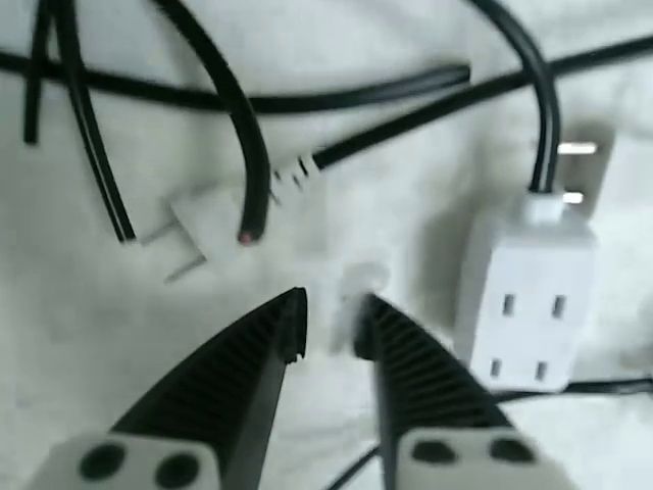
Input: i need the depth for point (x=191, y=229)
Output: about 13.5 cm
Input: Depth of point (x=37, y=144) from the viewer?
Output: about 12.6 cm
Input: How far would I have to move to get from point (x=37, y=144) to point (x=57, y=390) in a straight line?
Output: about 8.8 cm
Input: Which is the more faraway one, point (x=472, y=201) or point (x=93, y=424)?
Output: point (x=93, y=424)
Input: From this vantage point, how far off is point (x=106, y=88)?
Output: about 11.8 cm
Input: Range to point (x=162, y=470)?
Output: about 6.6 cm
Input: What distance separates point (x=57, y=390) from the camera?
Output: about 16.2 cm
